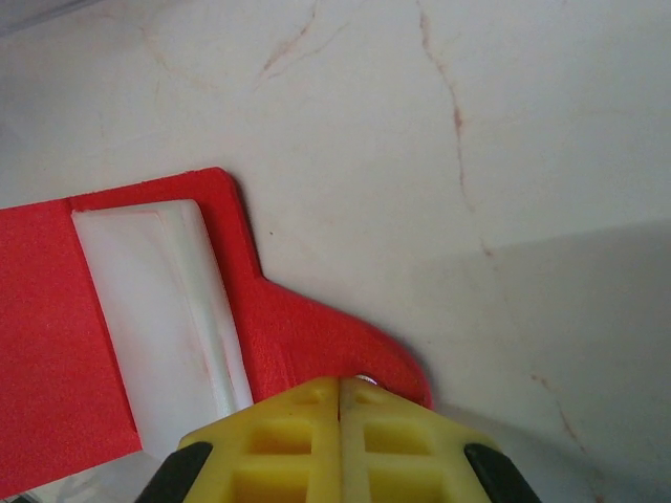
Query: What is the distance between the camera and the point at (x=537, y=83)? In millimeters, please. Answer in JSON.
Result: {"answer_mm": 60}
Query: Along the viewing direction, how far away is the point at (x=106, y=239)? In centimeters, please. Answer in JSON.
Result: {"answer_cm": 13.1}
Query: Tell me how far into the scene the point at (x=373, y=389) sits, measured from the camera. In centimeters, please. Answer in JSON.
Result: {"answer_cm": 8.4}
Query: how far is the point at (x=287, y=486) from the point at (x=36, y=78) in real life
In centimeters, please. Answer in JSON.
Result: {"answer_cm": 16.7}
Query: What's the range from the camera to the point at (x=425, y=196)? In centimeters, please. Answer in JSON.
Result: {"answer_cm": 7.6}
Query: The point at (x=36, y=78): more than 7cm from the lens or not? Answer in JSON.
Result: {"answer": true}
